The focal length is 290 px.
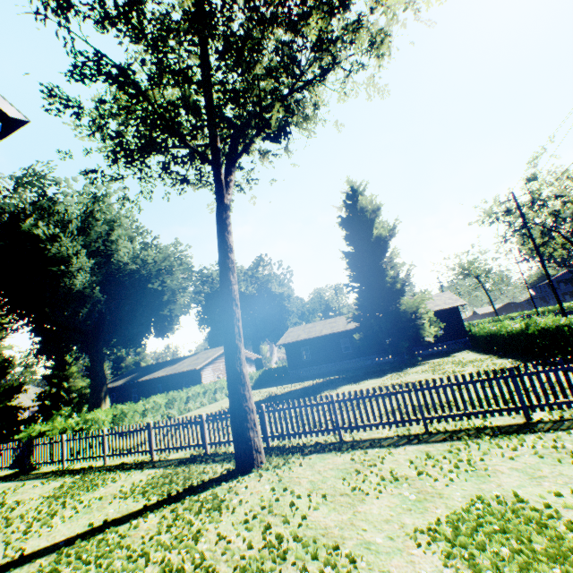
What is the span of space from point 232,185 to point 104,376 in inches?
1263

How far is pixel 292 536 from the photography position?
4.54 m

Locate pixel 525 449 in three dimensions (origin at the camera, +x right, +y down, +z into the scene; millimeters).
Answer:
(4986, 3402, 5965)

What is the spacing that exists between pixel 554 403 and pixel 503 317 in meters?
81.1

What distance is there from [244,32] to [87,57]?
7612 mm

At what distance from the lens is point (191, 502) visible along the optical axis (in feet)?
21.7

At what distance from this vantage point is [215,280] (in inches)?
1988

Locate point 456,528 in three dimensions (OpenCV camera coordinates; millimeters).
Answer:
(2369, 3381, 4000)

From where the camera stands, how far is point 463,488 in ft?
16.5

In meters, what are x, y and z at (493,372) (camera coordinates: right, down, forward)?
(5.75, 2.37, 7.95)

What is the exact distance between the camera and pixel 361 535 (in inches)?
171

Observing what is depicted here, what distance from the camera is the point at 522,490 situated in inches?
183

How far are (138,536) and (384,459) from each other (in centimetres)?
546

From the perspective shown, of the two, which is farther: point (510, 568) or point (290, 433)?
point (290, 433)

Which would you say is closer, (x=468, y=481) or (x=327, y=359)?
(x=468, y=481)

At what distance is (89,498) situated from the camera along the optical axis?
831 centimetres

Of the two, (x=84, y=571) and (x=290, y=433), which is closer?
(x=84, y=571)

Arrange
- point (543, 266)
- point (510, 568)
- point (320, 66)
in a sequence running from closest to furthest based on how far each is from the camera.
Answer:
point (510, 568), point (320, 66), point (543, 266)

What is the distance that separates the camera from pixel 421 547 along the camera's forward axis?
387cm

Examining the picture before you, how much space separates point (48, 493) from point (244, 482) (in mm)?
7476

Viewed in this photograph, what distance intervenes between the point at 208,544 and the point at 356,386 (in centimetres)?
1599

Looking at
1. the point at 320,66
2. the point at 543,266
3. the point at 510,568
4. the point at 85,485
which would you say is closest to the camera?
the point at 510,568

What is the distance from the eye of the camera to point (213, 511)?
602 cm
